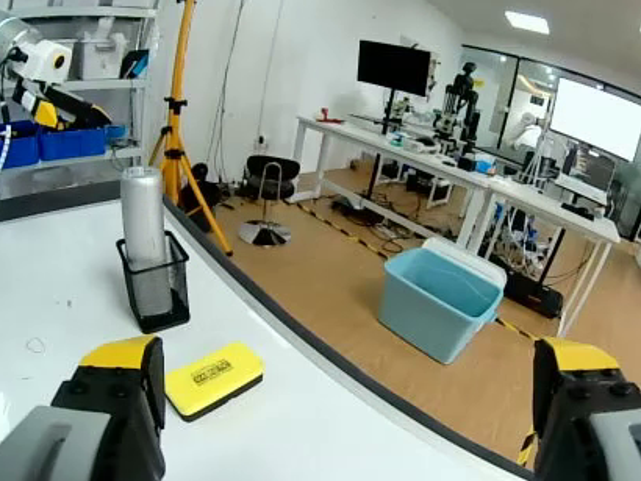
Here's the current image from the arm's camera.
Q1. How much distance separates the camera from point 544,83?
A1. 158 in

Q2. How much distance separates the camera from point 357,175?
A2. 153 in

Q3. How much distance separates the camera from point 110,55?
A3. 54 in

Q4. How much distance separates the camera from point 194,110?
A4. 94 in

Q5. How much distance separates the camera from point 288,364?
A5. 15 in

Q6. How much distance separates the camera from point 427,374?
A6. 53 in

